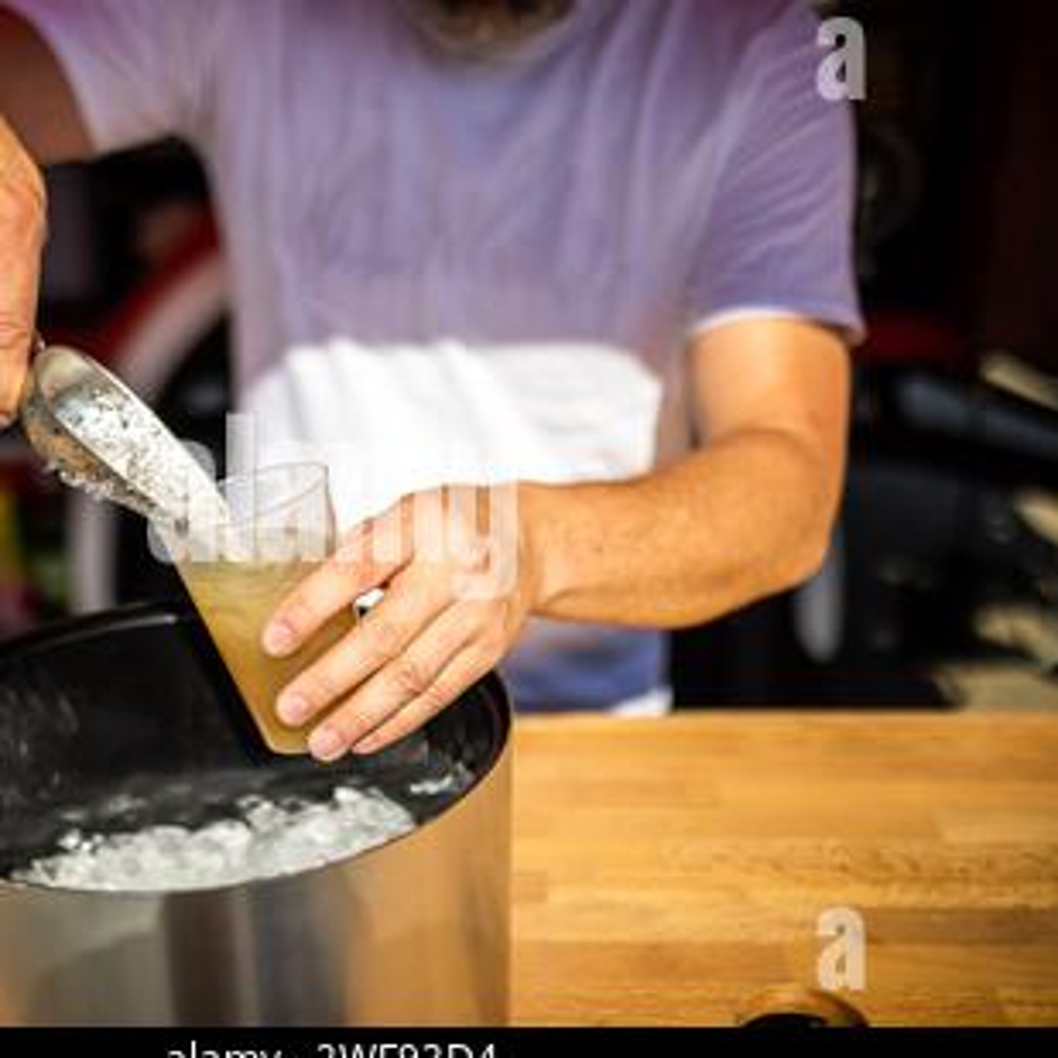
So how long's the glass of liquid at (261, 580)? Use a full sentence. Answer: Along its longest axis, the glass of liquid at (261, 580) measures 116 mm.
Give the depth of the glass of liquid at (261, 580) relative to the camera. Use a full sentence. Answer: The glass of liquid at (261, 580) has a depth from the camera of 926 mm.
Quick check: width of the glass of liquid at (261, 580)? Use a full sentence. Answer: A grasp on the glass of liquid at (261, 580) requires a jaw opening of about 71 mm.
